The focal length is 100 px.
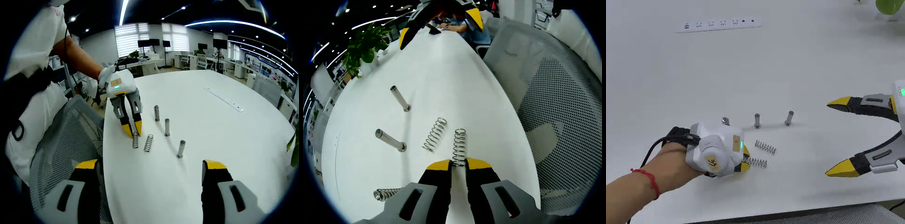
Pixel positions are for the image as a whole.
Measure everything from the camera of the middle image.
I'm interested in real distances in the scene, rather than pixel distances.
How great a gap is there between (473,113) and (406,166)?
13.9cm

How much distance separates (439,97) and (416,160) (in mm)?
122

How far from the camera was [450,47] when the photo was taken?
0.355 m

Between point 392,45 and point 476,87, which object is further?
point 392,45

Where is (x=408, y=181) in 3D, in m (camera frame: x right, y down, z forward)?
(-0.071, 0.100, 0.108)

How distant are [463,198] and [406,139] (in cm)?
12.5

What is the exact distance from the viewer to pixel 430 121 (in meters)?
0.163

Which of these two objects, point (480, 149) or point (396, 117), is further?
point (396, 117)

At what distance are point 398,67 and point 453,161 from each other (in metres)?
0.390

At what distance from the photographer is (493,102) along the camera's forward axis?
0.173 m

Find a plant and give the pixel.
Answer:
(363,49)

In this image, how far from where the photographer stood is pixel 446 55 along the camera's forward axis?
0.305 m

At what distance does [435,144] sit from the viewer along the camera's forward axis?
139 mm

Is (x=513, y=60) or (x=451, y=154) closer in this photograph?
(x=451, y=154)

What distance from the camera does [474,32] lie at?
72.3 centimetres

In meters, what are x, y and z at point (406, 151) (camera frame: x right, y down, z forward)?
(-0.079, 0.060, 0.135)

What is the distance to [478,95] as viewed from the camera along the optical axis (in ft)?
0.608

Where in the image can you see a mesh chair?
[555,116]

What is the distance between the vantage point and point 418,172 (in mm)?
116

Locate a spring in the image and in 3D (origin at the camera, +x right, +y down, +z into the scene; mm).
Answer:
(459,144), at (4, 44, 137)
